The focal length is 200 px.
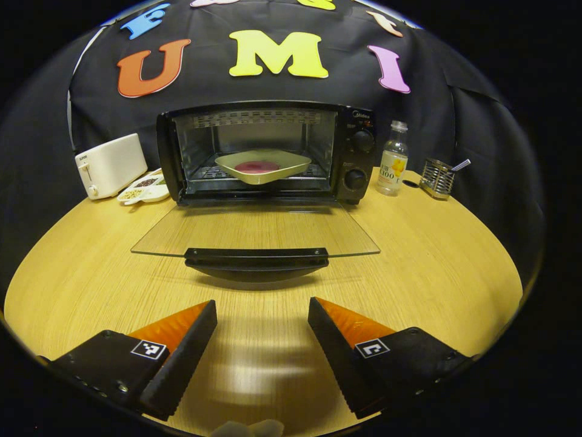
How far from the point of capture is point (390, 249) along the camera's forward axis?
9.08 inches

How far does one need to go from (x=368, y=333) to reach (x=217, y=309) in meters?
0.128

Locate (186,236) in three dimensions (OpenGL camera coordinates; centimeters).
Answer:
(-14.0, -2.7, -23.2)

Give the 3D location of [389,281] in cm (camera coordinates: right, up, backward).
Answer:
(11.2, -7.7, -18.6)

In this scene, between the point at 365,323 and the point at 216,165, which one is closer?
the point at 365,323

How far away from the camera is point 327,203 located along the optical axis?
0.993 feet

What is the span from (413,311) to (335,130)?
0.268 metres

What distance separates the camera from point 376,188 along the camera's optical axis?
38.5cm

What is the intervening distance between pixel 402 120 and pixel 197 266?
82.0 cm

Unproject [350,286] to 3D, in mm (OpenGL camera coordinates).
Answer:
(63, -77, -181)

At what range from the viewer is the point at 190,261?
0.150 meters

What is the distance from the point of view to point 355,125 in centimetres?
22.9

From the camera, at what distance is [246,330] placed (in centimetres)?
13.3

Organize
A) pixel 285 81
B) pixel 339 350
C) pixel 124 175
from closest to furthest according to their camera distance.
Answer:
pixel 339 350 < pixel 124 175 < pixel 285 81

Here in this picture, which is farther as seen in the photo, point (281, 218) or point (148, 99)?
point (148, 99)

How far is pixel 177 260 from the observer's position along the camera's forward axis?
19.3 centimetres

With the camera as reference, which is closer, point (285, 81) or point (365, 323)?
point (365, 323)

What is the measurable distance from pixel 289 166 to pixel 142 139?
53.2cm

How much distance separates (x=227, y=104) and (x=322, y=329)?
28.2 centimetres

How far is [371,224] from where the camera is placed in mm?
278

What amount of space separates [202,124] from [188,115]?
2.84 inches

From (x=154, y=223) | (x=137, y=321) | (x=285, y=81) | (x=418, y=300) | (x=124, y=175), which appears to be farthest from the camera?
(x=285, y=81)

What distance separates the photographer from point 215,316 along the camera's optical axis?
0.412 ft
